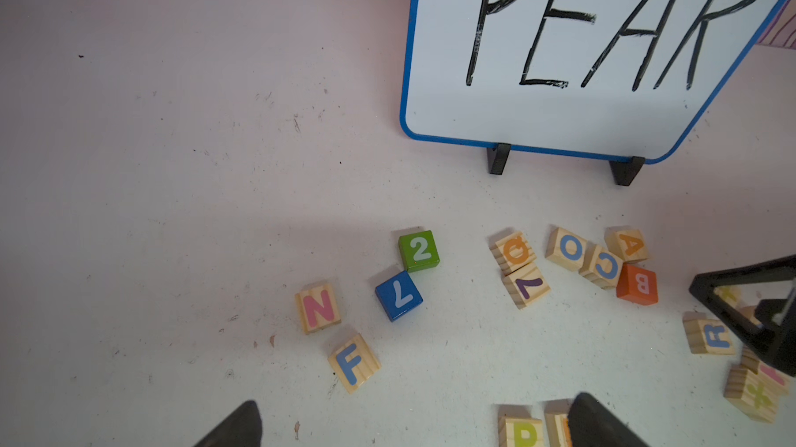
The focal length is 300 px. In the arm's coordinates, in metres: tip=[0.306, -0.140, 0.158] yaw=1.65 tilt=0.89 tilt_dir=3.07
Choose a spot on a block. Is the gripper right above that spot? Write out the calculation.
Block: at (353, 360)
Going straight down, the gripper lands at: (370, 400)
Gap right in the picture ≈ -0.014 m
Gap up in the picture ≈ 0.025 m
Picture right, in the arm's axes = (cos(yaw), sin(yaw)) = (cos(1.65), sin(1.65)) = (-0.079, 0.997)
Picture up, in the arm's axes = (-sin(yaw), cos(yaw)) = (-0.997, -0.079)
Move = gap right × picture right + gap up × picture up = -0.014 × (-0.079, 0.997) + 0.025 × (-0.997, -0.079) = (-0.024, -0.016) m
New position = tip + move = (0.306, -0.140) + (-0.024, -0.016) = (0.282, -0.156) m
Distance to move = √((-0.024)² + (-0.016)²) = 0.029 m
Lined up (within 0.02 m)? 0.029 ≥ 0.02, so no
